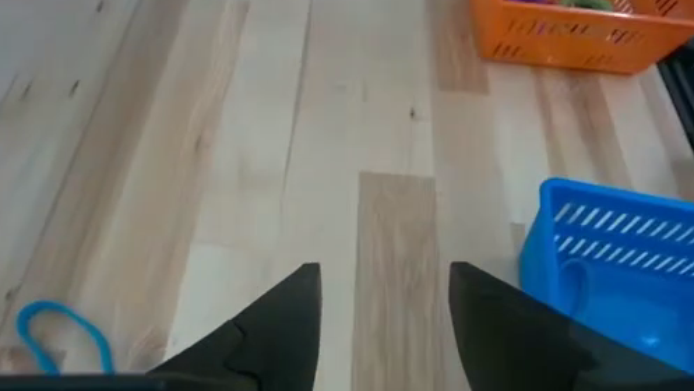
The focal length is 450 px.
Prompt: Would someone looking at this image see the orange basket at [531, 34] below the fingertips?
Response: No.

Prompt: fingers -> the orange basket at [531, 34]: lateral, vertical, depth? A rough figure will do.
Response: Right by 11 cm, then up by 6 cm, then forward by 23 cm.

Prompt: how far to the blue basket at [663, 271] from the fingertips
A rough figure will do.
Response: About 22 cm.

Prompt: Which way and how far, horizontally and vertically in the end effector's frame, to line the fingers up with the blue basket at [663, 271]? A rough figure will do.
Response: Right by 16 cm, then down by 7 cm.

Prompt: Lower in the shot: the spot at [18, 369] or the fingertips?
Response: The spot at [18, 369].

